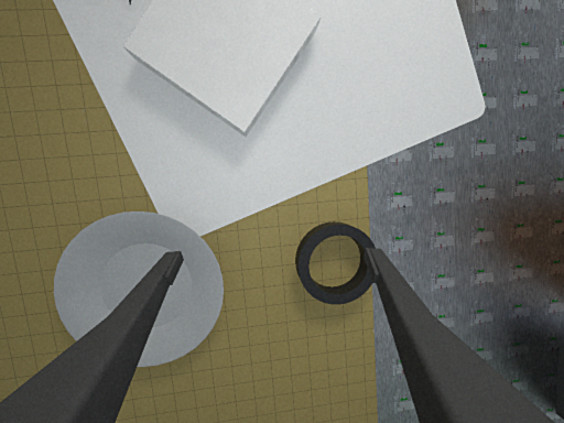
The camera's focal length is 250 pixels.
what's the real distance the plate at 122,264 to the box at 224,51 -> I get 275 mm.
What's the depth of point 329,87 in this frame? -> It's roughly 310 mm from the lens.
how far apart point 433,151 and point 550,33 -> They're about 720 mm apart.
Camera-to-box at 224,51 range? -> Its depth is about 267 mm.
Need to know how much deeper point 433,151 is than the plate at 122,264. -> About 780 mm further away.
